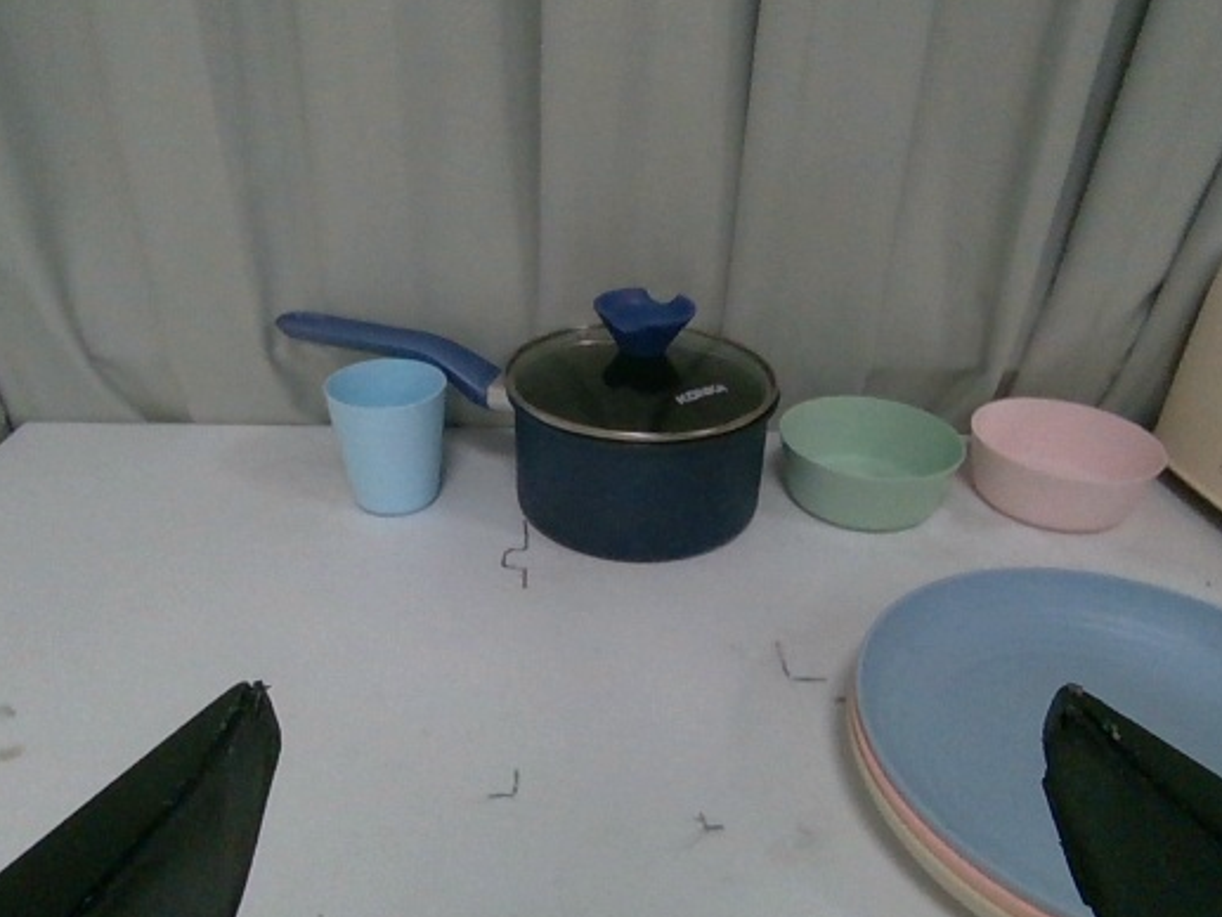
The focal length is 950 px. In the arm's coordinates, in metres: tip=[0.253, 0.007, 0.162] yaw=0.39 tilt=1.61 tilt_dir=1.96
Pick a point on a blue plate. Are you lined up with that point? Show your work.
Blue plate: pixel (967, 658)
Spot straight below the gripper: below the image
Offset right in the image ≈ 0.210 m
Offset up in the image ≈ 0.311 m
Image right, in the arm's axes = (cos(yaw), sin(yaw)) = (cos(0.39), sin(0.39)) = (0.925, 0.380)
Image up, in the arm's axes = (-sin(yaw), cos(yaw)) = (-0.380, 0.925)
Move = offset right × image right + offset up × image up = 0.210 × (0.925, 0.380) + 0.311 × (-0.380, 0.925) = (0.076, 0.367) m
New position = tip + move = (0.253, 0.007) + (0.076, 0.367) = (0.329, 0.374) m
Length of the move = √(0.076² + 0.367²) = 0.375 m
Lined up (within 0.02 m)? 0.375 ≥ 0.02, so no
